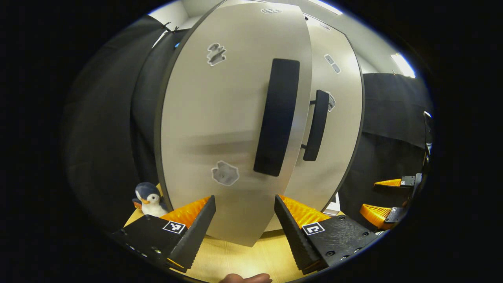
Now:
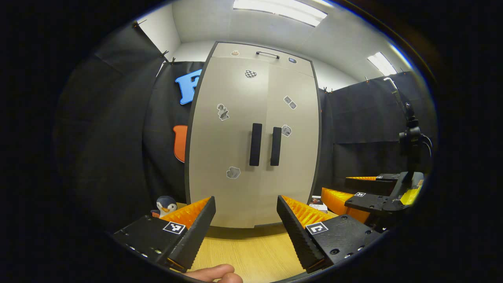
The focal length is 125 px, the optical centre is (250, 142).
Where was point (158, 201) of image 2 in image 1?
[137, 190]
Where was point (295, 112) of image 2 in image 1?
[338, 78]
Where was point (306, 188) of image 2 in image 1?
[331, 189]
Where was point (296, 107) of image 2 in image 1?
[340, 71]
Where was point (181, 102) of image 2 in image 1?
hidden
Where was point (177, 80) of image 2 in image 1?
[176, 45]
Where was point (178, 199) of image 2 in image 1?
hidden
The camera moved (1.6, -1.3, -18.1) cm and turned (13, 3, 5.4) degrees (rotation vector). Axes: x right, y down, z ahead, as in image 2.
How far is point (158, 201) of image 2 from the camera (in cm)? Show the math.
Same point in image 1: (137, 190)
Lens distortion: too large to triangulate
Depth by eye ≈ 37.8 cm
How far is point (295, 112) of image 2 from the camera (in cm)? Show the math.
Same point in image 1: (338, 78)
Lens distortion: too large to triangulate
Depth by eye ≈ 43.2 cm
